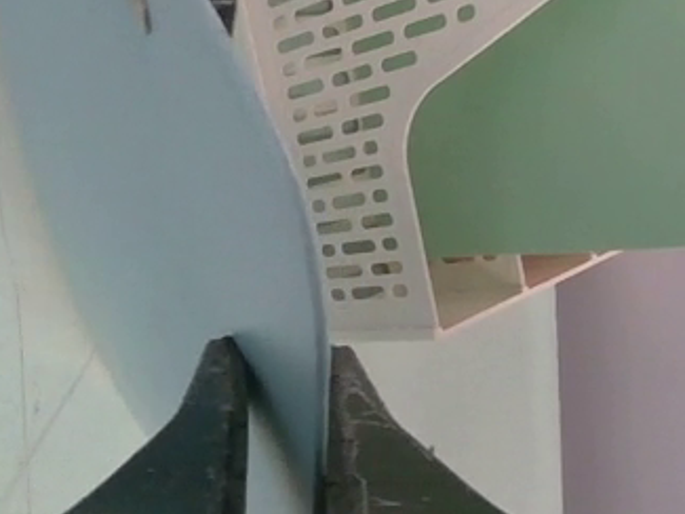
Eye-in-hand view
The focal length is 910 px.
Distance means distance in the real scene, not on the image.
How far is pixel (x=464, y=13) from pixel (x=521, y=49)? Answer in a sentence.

distance from pixel (x=464, y=13) to pixel (x=521, y=49) is roughly 3.0 cm

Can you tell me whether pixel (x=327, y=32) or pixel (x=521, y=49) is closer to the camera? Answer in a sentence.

From the camera's viewpoint, the closer of pixel (x=327, y=32) and pixel (x=521, y=49) is pixel (x=521, y=49).

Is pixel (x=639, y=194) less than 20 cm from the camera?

No

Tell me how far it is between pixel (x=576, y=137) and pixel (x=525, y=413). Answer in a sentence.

The straight-line distance between pixel (x=576, y=137) and pixel (x=525, y=413) is 31.8 cm.

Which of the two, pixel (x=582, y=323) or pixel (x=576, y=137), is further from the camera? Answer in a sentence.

Between pixel (x=582, y=323) and pixel (x=576, y=137), the more distant from the lens is pixel (x=582, y=323).

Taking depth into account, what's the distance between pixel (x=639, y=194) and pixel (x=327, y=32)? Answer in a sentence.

Measured in 3D, the distance from pixel (x=639, y=194) to pixel (x=327, y=32) is 17.6 cm.

